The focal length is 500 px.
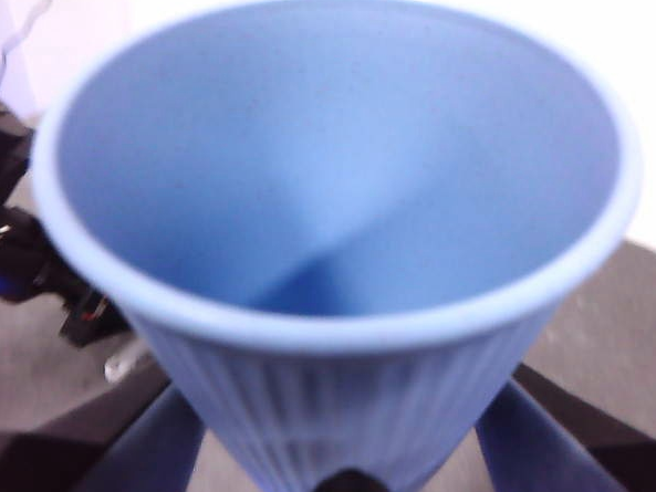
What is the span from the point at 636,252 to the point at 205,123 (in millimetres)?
766

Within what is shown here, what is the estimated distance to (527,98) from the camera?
0.084 m

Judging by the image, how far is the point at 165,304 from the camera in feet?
0.169

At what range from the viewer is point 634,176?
0.195 feet

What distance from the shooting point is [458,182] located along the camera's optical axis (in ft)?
0.338

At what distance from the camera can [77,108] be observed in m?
0.073

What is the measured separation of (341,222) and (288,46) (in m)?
0.044

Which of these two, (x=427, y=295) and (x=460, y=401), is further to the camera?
(x=427, y=295)

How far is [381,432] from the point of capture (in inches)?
2.62

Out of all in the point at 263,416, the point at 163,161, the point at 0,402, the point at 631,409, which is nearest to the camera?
the point at 263,416

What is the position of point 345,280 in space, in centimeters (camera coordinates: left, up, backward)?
(-0.5, -0.9, -13.5)

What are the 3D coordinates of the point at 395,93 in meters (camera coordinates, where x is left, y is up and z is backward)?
(-0.014, 0.032, -0.103)

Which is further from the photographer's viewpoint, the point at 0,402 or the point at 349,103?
the point at 0,402

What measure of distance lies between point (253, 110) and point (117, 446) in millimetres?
67

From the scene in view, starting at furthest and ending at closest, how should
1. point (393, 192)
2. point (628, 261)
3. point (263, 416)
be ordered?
point (628, 261)
point (393, 192)
point (263, 416)

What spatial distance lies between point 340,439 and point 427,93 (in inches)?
2.68

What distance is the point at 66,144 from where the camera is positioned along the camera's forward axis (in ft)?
0.228

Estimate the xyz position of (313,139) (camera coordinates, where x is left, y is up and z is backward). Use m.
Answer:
(0.003, 0.024, -0.112)

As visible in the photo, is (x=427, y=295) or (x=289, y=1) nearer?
(x=289, y=1)

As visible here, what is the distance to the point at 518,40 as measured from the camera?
8.3 centimetres

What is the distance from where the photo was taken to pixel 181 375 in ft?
0.225

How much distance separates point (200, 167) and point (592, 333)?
59.5 cm

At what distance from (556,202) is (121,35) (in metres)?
1.212
